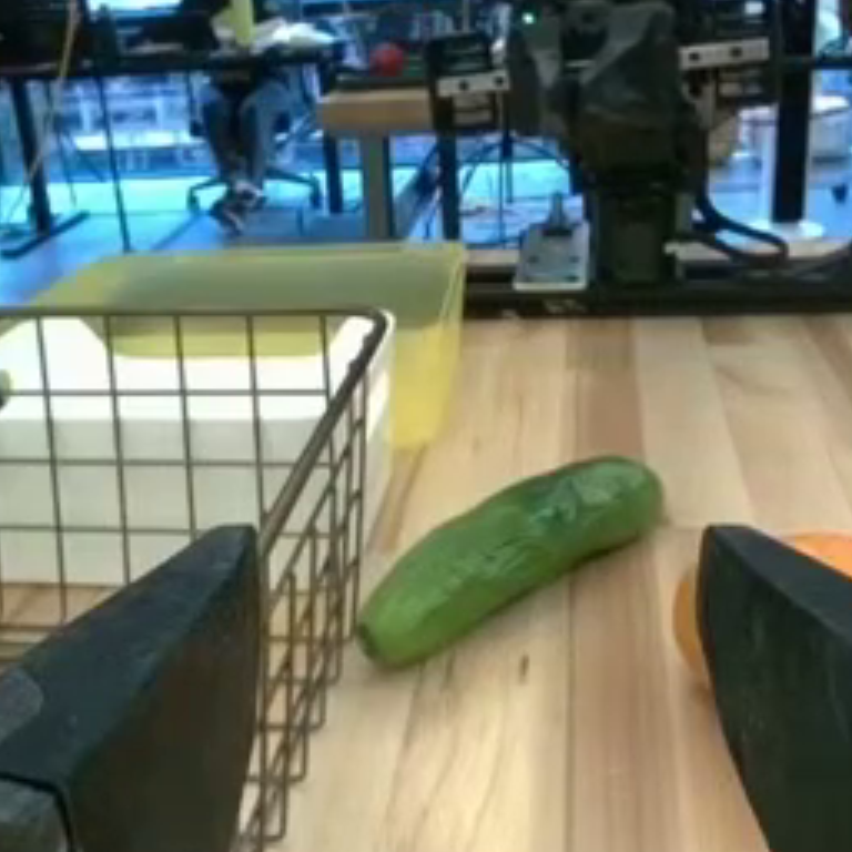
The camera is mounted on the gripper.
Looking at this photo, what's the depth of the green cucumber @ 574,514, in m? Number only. 0.430
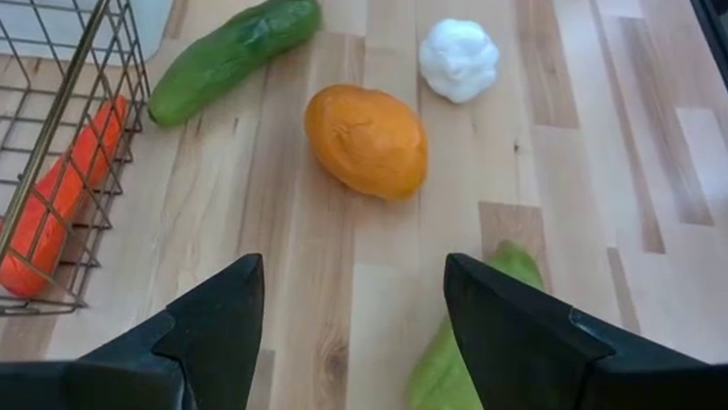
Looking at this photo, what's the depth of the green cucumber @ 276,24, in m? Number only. 0.324
